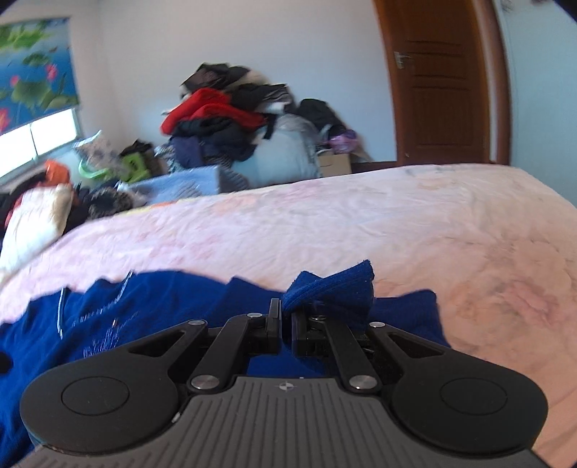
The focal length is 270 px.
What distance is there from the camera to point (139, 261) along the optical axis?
375mm

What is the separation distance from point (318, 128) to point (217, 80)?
2.467 ft

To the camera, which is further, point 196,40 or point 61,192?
point 196,40

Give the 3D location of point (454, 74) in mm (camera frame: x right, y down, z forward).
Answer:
(1261, -1246, 1420)

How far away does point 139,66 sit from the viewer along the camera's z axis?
197.9cm

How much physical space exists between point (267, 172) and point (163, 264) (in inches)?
56.16

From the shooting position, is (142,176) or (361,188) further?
(142,176)

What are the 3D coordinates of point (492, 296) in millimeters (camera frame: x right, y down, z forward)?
(188, 51, 188)

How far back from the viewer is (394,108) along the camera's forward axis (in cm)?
171.2

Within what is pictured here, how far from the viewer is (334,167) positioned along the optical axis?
1.732 m

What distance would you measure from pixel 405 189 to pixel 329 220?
0.142 metres

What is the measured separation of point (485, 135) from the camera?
1588mm

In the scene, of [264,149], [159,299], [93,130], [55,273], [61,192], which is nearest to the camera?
[159,299]

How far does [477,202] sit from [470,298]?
196 mm

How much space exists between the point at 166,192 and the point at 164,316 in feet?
2.152

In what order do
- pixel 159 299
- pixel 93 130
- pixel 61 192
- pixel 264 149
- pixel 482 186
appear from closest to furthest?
pixel 159 299 < pixel 482 186 < pixel 61 192 < pixel 264 149 < pixel 93 130

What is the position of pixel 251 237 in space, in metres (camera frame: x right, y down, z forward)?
(-0.047, -0.004, 0.371)

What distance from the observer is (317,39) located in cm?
157.5

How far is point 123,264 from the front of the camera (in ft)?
1.235

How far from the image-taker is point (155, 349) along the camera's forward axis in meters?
0.072

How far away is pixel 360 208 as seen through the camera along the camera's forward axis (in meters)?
0.375

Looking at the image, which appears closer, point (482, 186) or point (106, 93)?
point (482, 186)

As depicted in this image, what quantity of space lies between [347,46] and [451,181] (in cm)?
179.3
